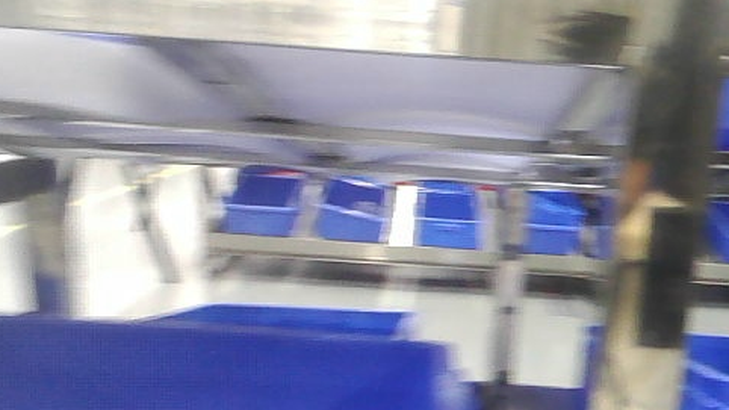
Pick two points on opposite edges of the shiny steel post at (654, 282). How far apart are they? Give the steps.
True size ≈ 3.3 cm
Opposite edges: (611, 277), (689, 287)
Apparent size = √((689 - 611)² + (287 - 277)²) = 79 px
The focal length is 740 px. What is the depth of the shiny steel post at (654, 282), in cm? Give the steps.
Depth = focal length × true size / apparent size = 740 × 3.3 / 79 = 30.9 cm
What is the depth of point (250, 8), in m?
0.28
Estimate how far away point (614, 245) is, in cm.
32.0
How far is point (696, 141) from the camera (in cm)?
29.8
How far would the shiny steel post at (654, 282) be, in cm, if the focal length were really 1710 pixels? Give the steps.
Depth = focal length × true size / apparent size = 1710 × 3.3 / 79 = 71.4 cm
